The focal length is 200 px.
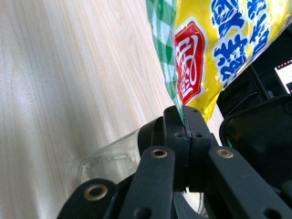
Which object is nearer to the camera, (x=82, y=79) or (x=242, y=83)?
(x=82, y=79)

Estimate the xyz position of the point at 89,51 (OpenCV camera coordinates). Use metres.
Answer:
(-0.064, -0.066, 0.230)

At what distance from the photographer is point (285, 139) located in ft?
0.470

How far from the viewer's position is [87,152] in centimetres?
17.3

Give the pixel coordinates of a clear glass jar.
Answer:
(107, 162)

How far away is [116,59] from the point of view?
266 mm

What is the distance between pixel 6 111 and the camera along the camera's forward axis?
0.457ft

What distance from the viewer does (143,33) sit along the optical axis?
0.370 m

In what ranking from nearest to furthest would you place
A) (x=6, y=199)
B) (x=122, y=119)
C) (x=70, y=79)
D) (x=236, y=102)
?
1. (x=6, y=199)
2. (x=70, y=79)
3. (x=122, y=119)
4. (x=236, y=102)

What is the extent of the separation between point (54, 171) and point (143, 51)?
0.249 metres

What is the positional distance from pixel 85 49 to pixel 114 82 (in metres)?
0.048

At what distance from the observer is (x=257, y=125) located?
0.156 metres

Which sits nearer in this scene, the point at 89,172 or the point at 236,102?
the point at 89,172

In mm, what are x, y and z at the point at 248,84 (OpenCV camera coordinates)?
(976, -239, 1803)

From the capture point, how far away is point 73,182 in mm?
153

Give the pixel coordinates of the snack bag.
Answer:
(225, 41)

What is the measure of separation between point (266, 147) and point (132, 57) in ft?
0.720

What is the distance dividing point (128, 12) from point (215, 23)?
29.3 cm

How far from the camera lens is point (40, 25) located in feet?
0.633
